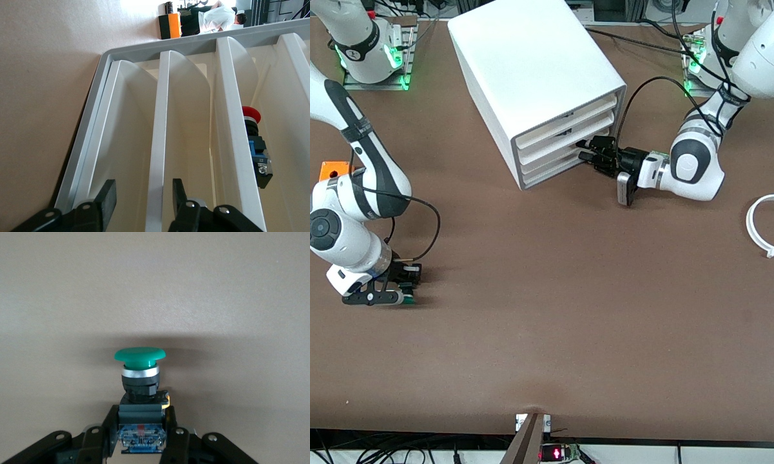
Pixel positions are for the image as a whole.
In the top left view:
Relative to the camera, the red-capped button at pixel 252,115 sits at a depth of 19.2 centimeters.
The distance between the lens and point 292,148 is 17.9 centimeters.
Looking through the camera, the lowest drawer at pixel 131,145 is about 23.6 centimeters away.
Of point 218,168 and point 11,189, the more remote from the camera is point 218,168.
In this image, the depth of point 233,132 is roughly 14.8 centimeters.
The distance from the camera to point 185,67 exceeds that to point 298,77 by 5.7 centimeters.
